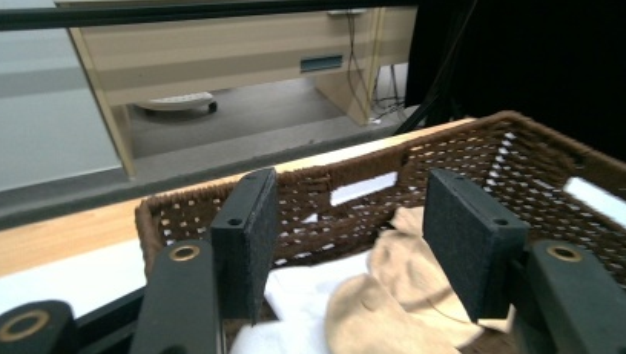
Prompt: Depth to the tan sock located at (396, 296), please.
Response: about 29.2 centimetres

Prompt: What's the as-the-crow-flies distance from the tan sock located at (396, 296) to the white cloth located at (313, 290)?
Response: about 7.3 centimetres

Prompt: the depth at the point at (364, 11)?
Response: about 145.8 centimetres

